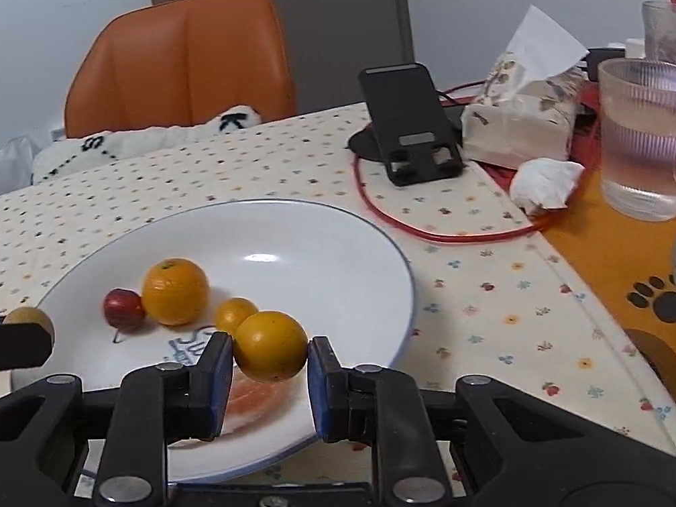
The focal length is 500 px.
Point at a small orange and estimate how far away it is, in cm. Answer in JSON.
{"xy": [175, 292], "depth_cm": 27.0}
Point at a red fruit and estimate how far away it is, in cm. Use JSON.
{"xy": [123, 308], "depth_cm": 27.7}
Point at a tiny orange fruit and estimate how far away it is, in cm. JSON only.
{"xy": [267, 341], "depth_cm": 12.9}
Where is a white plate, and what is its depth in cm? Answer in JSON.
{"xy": [312, 262], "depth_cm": 29.3}
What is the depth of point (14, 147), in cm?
155.0
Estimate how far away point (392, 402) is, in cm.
8.4
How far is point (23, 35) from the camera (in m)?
1.58
